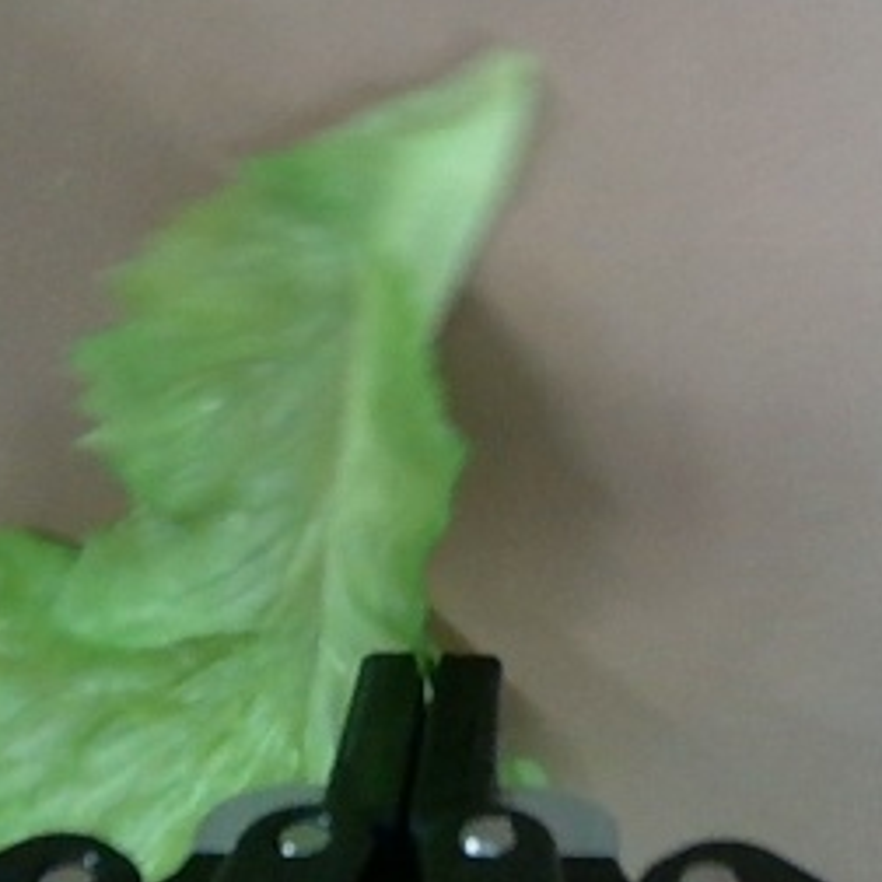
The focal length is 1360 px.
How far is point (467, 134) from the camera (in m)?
0.161
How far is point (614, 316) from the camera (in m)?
0.167
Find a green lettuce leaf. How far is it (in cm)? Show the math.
Location: (134, 677)
Opposite edges: (95, 419), (426, 616)
Apparent size = √((426 - 95)² + (616 - 419)²) = 385 px
True size ≈ 4.9 cm
Depth = focal length × true size / apparent size = 1360 × 4.9 / 385 = 17.3 cm
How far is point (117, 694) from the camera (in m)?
0.175
